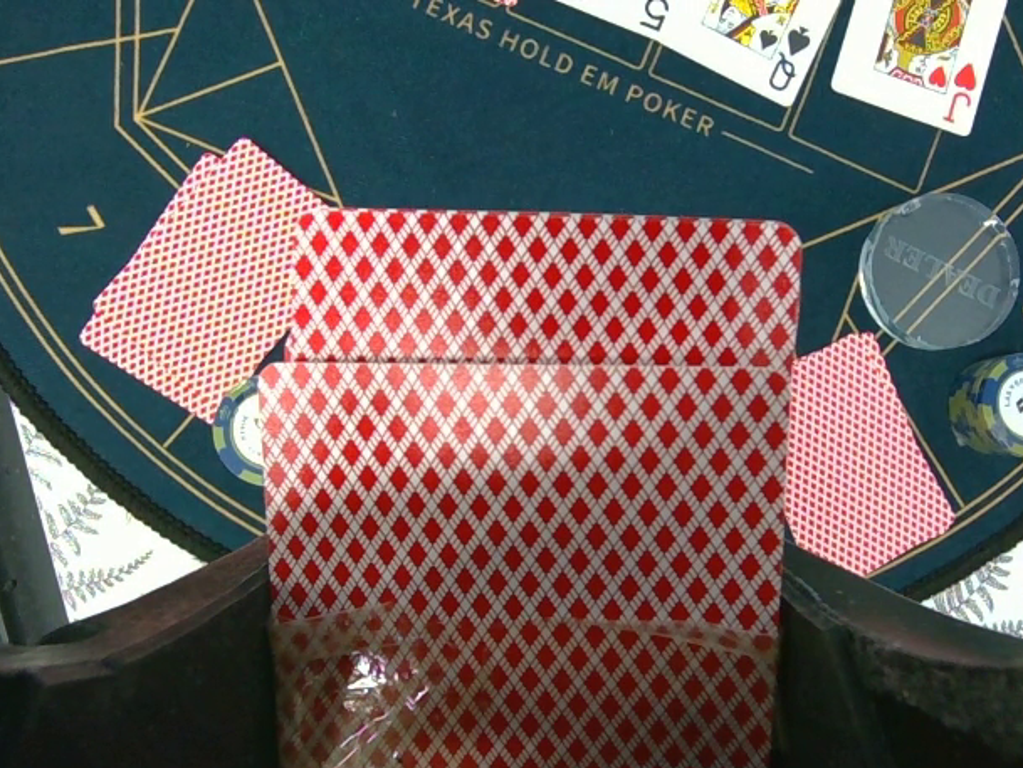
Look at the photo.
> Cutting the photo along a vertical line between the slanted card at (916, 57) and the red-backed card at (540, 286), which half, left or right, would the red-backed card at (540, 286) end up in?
left
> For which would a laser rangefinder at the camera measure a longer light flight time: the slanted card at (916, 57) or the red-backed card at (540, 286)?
the slanted card
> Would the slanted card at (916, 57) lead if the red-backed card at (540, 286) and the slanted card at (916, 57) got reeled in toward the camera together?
no
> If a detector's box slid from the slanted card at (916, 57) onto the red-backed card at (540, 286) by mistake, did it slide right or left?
left
